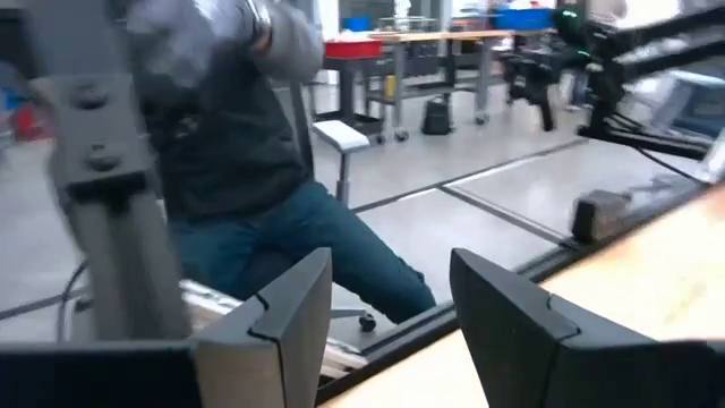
Tell me how far into the scene the point at (x=414, y=333) sits, measured from the camera. Use centimetres.
approximately 30.9 centimetres
Tell me how far into the scene the point at (x=538, y=248) sits, measured from the camera. Use centimetres.
approximately 193.1 centimetres
Tell me how far into the scene the point at (x=380, y=162) sits, measured from the camera. Use centimetres.
approximately 327.5 centimetres
Tell me how far into the scene the point at (x=664, y=264) sits, measured from the camera. Use centimetres.
approximately 39.2 centimetres
Tell me how far into the scene the point at (x=342, y=364) sits, measured from the camera. Use centimetres.
approximately 27.0 centimetres
